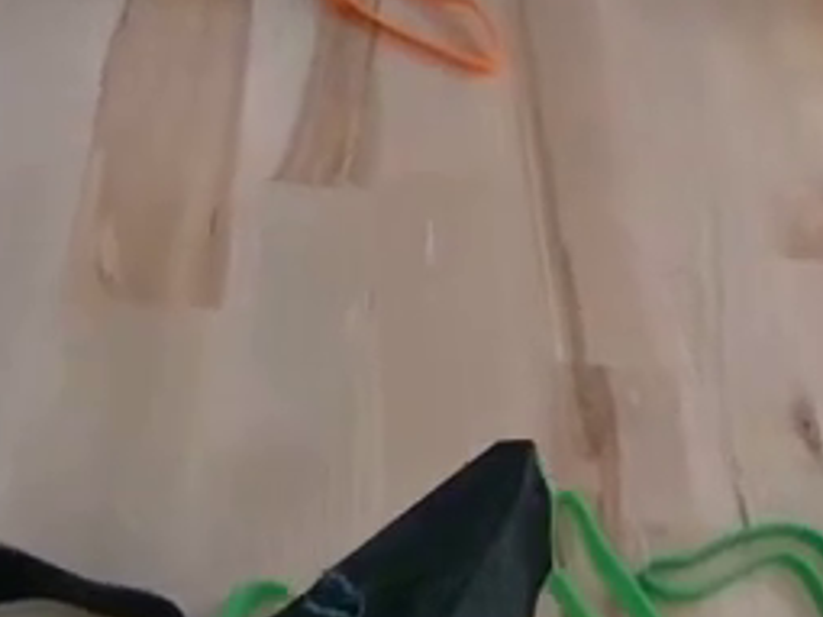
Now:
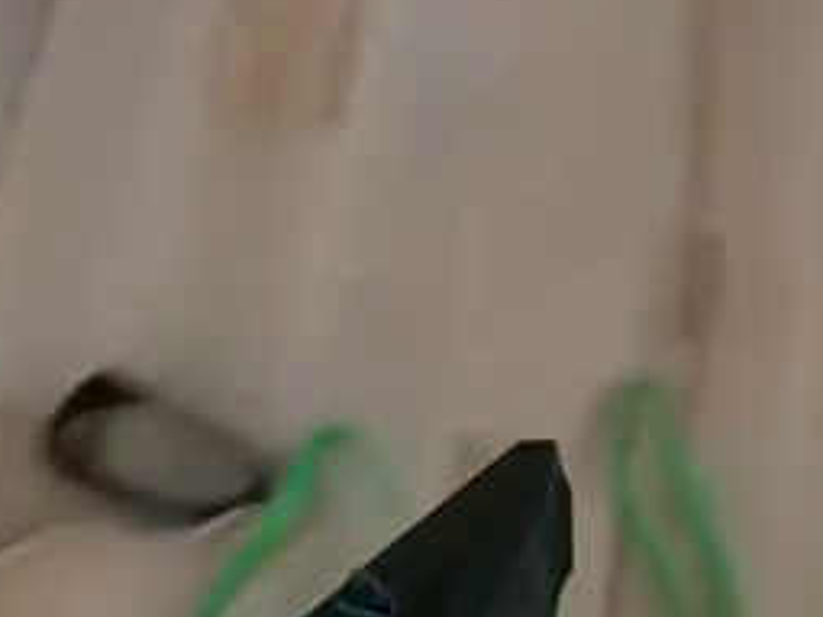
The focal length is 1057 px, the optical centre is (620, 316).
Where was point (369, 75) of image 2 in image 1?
[242, 257]
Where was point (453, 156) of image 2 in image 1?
[337, 320]
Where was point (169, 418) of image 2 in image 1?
[56, 604]
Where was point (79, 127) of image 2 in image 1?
out of view
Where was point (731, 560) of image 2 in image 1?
out of view
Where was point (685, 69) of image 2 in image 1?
[540, 232]
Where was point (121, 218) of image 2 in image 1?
out of view
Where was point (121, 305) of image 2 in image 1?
out of view
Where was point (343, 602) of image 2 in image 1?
on the gripper
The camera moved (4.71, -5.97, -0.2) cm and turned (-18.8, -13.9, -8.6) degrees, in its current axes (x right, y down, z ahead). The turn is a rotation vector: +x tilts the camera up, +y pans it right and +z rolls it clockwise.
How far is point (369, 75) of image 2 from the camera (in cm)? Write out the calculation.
In image 1: (242, 257)
Lens distortion: small
Without the rotation = (242, 257) rotated by (18.8, 13.9, 8.6) degrees = (535, -138)
Disparity in y = -138 − 75 = -213 px
Pixels from centre = -138 − 316 = -454 px
Depth = (focal length × move down − pixels from centre × move ahead) / disparity = (1057 × (-5.97) − (-454) × (-0.2)) / (-213) = (-6310.29 − 90.8) / (-213) = -6401.09 / (-213) = 30.1 cm
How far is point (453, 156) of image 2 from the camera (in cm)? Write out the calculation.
In image 1: (337, 320)
Lens distortion: small
Without the rotation = (337, 320) rotated by (18.8, 13.9, 8.6) degrees = (622, -59)
Disparity in y = -59 − 156 = -215 px
Pixels from centre = -59 − 316 = -375 px
Depth = (focal length × move down − pixels from centre × move ahead) / disparity = (1057 × (-5.97) − (-375) × (-0.2)) / (-215) = (-6310.29 − 75) / (-215) = -6385.29 / (-215) = 29.7 cm
